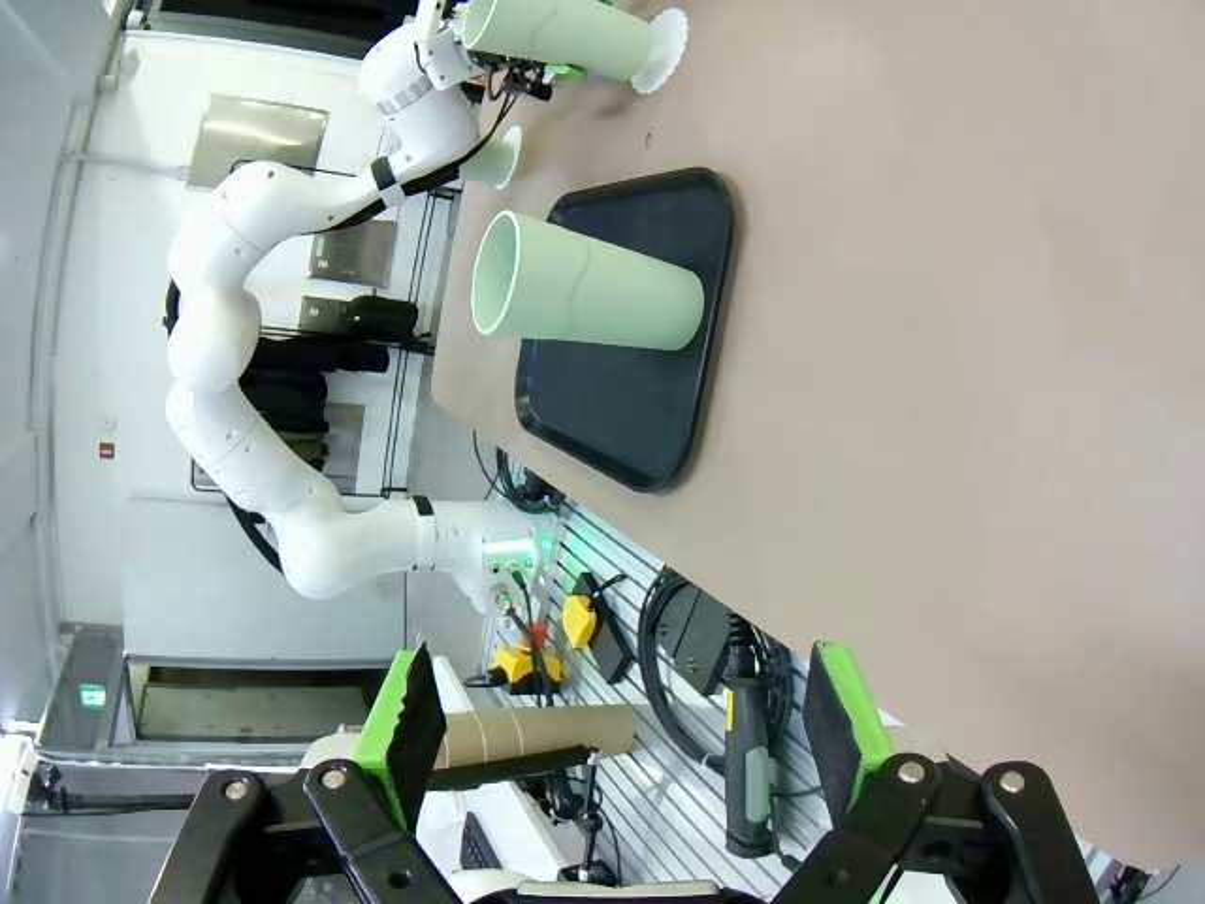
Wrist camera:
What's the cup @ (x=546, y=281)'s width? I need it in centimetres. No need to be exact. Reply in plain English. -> 7 cm or so.
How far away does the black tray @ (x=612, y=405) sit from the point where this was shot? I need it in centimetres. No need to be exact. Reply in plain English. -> 62 cm from the camera.
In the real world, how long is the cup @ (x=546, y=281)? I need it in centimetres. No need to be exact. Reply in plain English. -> It's 17 cm long.
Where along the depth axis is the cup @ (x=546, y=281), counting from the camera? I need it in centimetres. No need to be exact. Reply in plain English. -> Looks like 43 cm.
